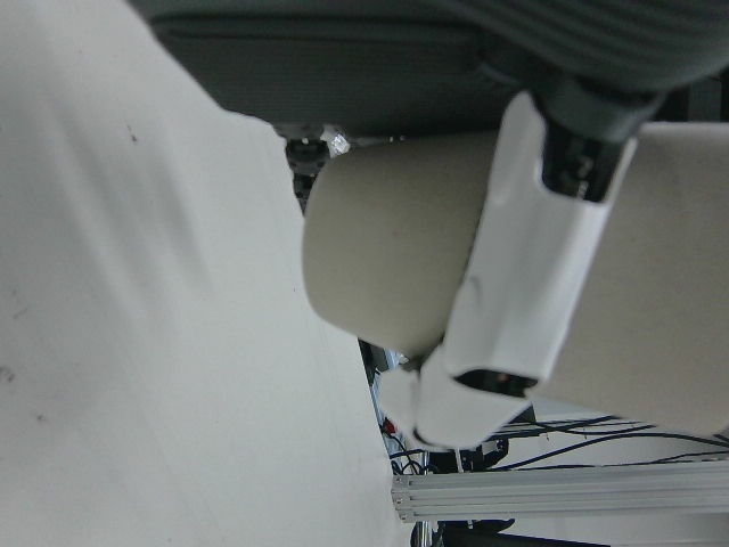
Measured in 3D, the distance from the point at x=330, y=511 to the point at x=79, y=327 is 35.1 cm.
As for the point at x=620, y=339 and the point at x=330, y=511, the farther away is the point at x=330, y=511.
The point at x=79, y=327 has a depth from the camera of 22.4 cm.
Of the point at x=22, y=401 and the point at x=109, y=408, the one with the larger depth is the point at x=109, y=408.
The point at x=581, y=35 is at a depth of 5.7 cm.
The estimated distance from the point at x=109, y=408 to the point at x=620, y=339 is 22.1 cm.
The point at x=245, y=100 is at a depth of 8.9 cm.
